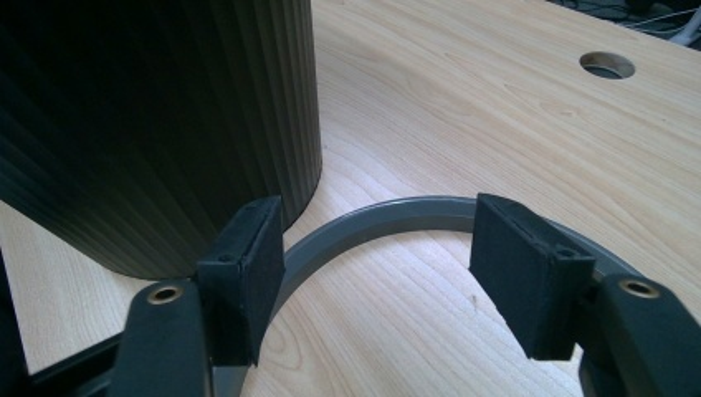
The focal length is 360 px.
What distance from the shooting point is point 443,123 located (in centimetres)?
31.4

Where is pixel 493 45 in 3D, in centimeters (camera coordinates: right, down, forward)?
(15.6, -16.6, 38.9)

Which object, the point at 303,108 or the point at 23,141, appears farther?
the point at 303,108

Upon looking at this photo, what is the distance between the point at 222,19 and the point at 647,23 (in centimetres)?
216.5

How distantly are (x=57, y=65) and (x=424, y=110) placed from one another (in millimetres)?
271

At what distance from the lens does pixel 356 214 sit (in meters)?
0.232

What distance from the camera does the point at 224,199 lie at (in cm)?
18.9

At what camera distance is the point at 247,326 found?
0.071m

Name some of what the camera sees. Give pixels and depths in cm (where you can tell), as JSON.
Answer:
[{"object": "bin", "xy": [147, 124], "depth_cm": 13.8}, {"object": "grey ring", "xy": [389, 219]}]

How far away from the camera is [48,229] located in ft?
0.618

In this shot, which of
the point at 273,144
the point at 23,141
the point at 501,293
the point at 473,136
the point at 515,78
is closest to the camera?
the point at 501,293

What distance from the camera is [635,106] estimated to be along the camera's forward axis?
315 millimetres

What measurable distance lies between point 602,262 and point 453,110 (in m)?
0.171

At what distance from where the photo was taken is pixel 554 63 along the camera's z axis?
0.361m

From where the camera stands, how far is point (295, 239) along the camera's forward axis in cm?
24.8

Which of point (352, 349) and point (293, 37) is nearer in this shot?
point (293, 37)

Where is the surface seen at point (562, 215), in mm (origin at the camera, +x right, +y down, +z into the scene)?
(148, 12, 249)

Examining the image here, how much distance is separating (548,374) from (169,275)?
226mm
